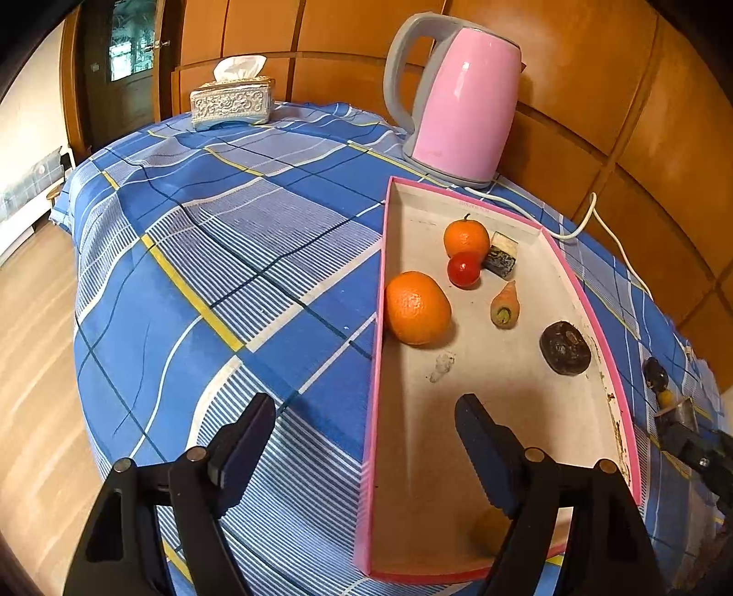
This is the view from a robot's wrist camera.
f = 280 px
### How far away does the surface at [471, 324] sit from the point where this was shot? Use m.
0.184 meters

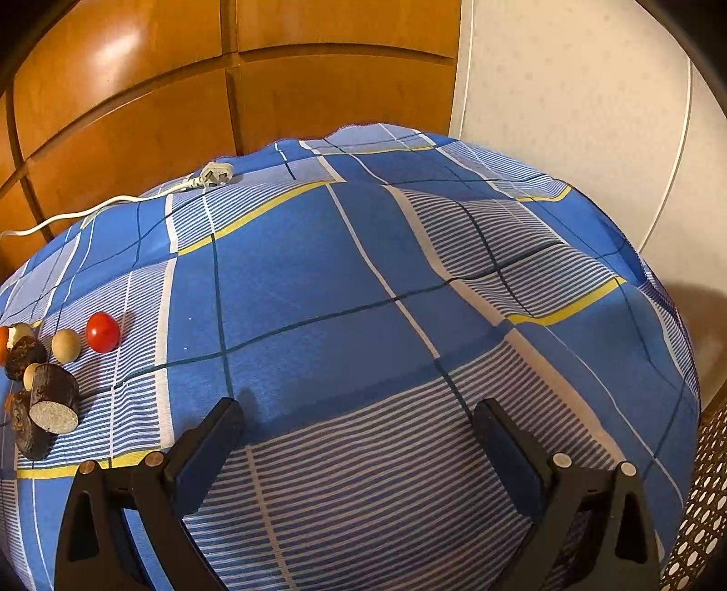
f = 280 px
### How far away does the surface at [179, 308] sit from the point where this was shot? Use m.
0.146 meters

